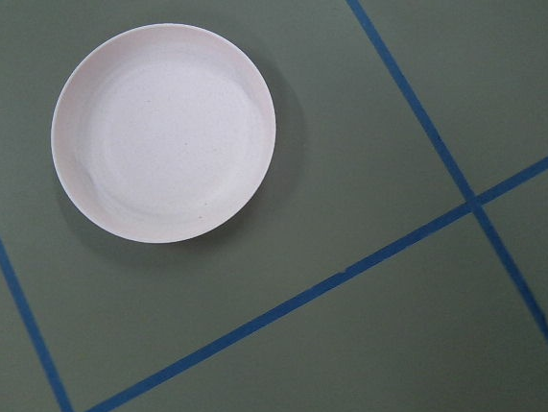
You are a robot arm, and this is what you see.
<question>What's the range from the camera to the surface at (160, 88) (cm)? Reply in plain English.</question>
<answer>Looks like 42.4cm.</answer>
<question>what depth is the surface at (9, 168) at
[cm] Reply in plain English.</question>
<answer>Close to 42.2cm.</answer>
<question>Report the depth value at the surface at (511, 119). [cm] Reply in plain English.</question>
<answer>I'd say 42.1cm.</answer>
<question>How far into the scene is the surface at (305, 82), counting from the camera (cm)? Reply in plain English.</question>
<answer>I'd say 42.8cm.</answer>
<question>Work out how far the surface at (418, 48) is from the camera's viewpoint. [cm] Reply in plain English.</question>
<answer>About 43.2cm from the camera.</answer>
